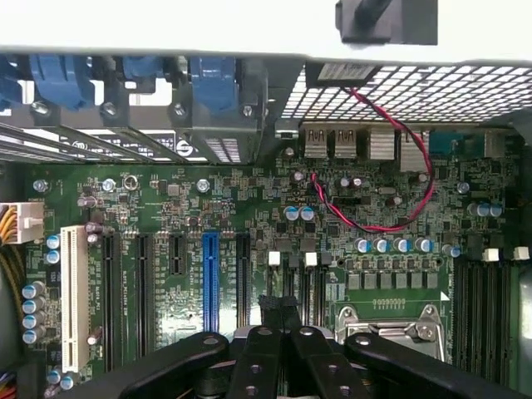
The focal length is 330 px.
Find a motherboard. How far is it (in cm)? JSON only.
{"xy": [189, 243], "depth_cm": 20.7}
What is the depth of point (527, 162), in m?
0.21
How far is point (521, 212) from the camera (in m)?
0.22
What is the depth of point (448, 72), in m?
0.11
